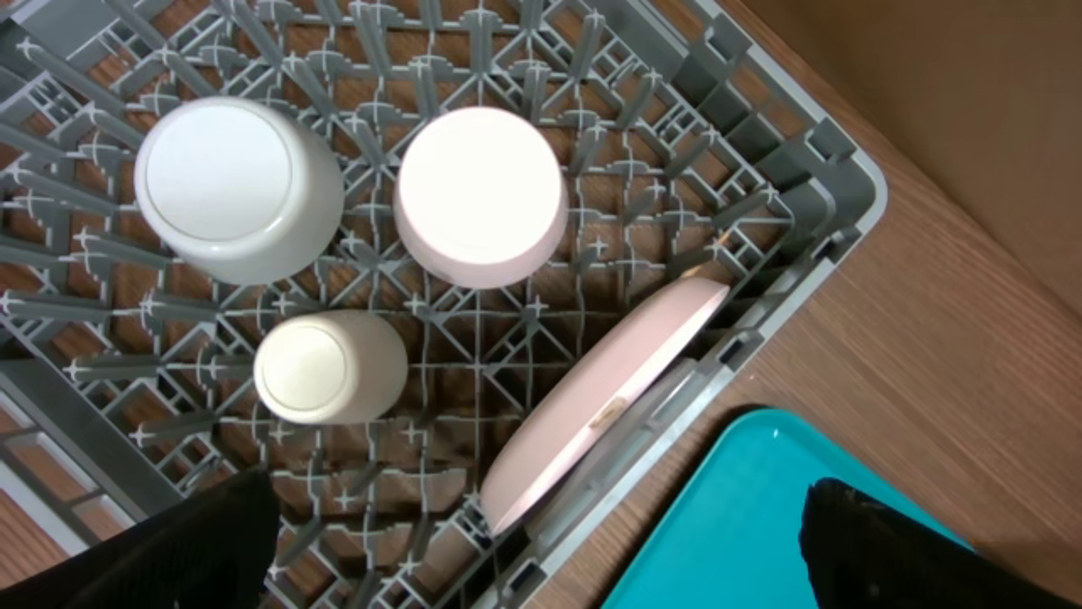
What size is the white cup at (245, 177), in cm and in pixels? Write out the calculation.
Actual size ≈ 10.0 cm
Edge pixels: (190, 261), (285, 118)
Apparent size = √((285 − 190)² + (261 − 118)²) = 172 px
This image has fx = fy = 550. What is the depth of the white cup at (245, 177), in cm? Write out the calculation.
Depth = focal length × actual size / apparent size = 550 × 10.0 / 172 = 32.0 cm
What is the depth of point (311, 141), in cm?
34.3
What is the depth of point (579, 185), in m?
0.43
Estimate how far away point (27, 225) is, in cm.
38.3
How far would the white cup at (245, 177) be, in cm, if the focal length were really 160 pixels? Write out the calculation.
Depth = focal length × actual size / apparent size = 160 × 10.0 / 172 = 9.3 cm
